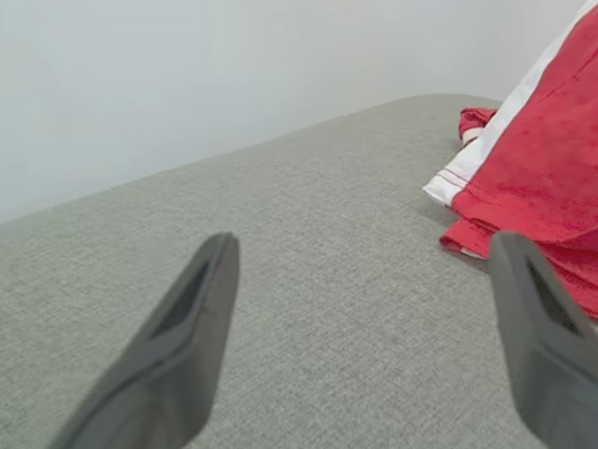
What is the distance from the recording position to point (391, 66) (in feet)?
2.214

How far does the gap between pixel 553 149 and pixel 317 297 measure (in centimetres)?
12.5

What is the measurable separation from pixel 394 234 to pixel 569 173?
84 mm

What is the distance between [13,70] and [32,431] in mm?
332

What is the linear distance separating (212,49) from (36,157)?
0.167m

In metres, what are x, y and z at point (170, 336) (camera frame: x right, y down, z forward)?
(-0.017, 0.015, 0.086)

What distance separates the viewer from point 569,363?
7.2 centimetres

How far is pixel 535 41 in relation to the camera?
0.821 metres

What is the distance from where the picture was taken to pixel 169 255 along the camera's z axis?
28.4 cm

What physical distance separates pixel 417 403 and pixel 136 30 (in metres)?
0.394

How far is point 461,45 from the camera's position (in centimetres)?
73.1

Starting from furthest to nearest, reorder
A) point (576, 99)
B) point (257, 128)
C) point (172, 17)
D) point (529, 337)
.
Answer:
point (257, 128) → point (172, 17) → point (576, 99) → point (529, 337)

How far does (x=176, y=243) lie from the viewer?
297mm

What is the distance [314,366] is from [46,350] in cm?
9.0

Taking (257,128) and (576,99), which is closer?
(576,99)

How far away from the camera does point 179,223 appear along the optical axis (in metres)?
0.316

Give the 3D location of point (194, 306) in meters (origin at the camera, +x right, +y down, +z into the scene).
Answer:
(-0.015, 0.011, 0.091)

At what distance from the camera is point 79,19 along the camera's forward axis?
461 mm

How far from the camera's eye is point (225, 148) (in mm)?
578

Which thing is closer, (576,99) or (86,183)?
(576,99)

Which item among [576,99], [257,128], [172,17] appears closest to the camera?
[576,99]

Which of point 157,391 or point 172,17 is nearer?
point 157,391

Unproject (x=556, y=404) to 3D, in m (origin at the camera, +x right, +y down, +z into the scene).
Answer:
(0.030, 0.021, 0.073)
